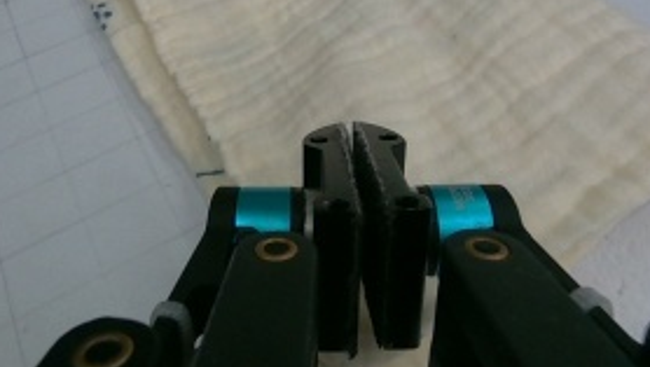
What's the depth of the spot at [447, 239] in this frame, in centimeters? Its depth is about 7.3 cm.
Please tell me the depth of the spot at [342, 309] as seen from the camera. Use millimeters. It's 82 mm away.
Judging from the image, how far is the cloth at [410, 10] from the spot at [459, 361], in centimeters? Roughly 14.6 cm.
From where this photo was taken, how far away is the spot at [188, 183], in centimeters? That's 14.8 cm.
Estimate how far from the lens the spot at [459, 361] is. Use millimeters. Somewhere near 71 mm.
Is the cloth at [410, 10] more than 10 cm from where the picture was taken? Yes
